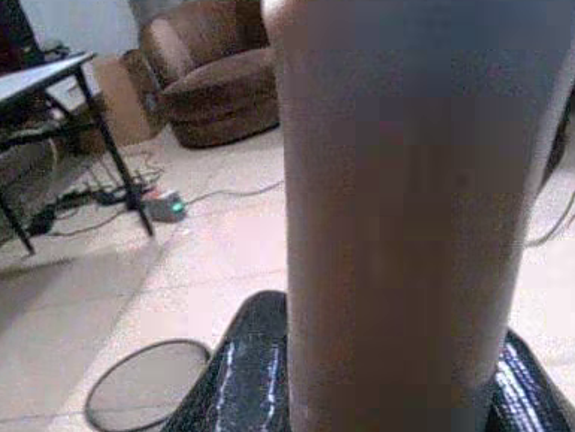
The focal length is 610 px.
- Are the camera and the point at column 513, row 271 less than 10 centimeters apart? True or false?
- true
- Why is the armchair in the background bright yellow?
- The armchair isn't bright yellow; it's brown.
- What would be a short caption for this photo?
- Brownish cylinder close-up in a tiled room
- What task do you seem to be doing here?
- You seem to be grasping or holding a tall, brownish cylindrical object between your black gripper fingers, though the wider task isn't clear.
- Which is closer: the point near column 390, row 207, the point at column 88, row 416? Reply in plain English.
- the point near column 390, row 207
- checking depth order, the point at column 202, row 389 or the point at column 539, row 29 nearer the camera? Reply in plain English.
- The nearer one is the point at column 539, row 29.
